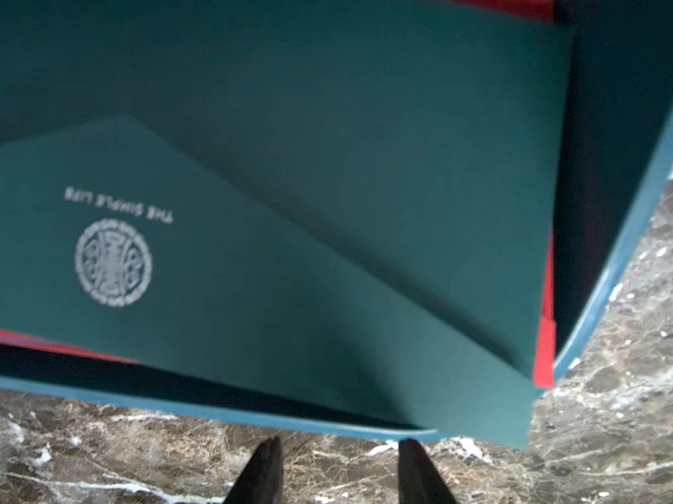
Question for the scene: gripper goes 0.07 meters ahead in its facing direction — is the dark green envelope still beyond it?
No.
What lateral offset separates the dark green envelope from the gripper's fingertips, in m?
0.001 meters to the left.
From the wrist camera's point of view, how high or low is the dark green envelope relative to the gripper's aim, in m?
0.077 meters up.
